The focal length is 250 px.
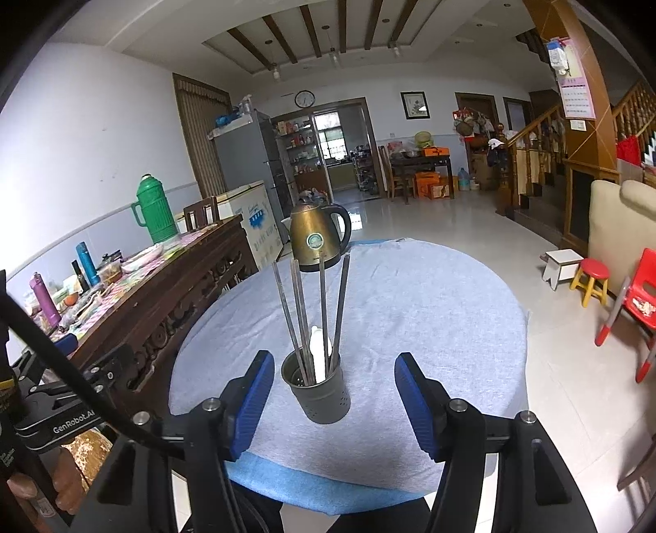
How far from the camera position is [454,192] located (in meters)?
4.11

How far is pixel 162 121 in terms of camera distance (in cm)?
165.1

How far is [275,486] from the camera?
0.847 ft

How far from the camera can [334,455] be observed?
294 millimetres

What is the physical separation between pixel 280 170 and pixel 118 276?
3010 mm

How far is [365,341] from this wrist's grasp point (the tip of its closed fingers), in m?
0.38

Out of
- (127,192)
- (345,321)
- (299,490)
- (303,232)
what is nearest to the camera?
(299,490)

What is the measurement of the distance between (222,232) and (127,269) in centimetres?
42.5

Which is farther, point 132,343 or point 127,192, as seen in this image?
point 127,192

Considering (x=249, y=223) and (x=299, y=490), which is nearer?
(x=299, y=490)

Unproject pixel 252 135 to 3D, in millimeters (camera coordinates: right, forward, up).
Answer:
(-985, 2584, 1896)

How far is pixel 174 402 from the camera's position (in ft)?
1.40

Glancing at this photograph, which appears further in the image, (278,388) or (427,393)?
(278,388)

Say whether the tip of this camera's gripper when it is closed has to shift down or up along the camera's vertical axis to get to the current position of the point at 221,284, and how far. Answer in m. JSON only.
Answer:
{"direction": "up", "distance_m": 0.054}

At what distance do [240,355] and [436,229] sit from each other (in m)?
2.66

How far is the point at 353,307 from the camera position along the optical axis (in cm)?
60.6

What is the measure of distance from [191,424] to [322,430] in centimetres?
31.9

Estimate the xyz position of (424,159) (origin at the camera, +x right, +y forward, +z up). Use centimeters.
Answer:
(152.9, 356.5, 213.3)

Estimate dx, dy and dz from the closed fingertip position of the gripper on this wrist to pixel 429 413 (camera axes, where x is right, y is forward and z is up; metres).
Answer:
(0.033, -0.053, -0.007)

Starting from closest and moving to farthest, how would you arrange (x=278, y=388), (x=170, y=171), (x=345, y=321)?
1. (x=278, y=388)
2. (x=345, y=321)
3. (x=170, y=171)

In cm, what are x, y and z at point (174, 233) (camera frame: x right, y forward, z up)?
(-69.4, 93.5, 24.3)

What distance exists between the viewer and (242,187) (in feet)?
6.76

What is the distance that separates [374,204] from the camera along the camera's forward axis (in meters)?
4.22

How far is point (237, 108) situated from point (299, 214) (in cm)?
326.1

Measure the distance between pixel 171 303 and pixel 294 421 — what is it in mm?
516

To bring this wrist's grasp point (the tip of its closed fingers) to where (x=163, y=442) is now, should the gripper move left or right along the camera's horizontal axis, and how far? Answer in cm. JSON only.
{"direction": "left", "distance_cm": 6.0}

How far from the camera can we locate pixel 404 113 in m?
3.76
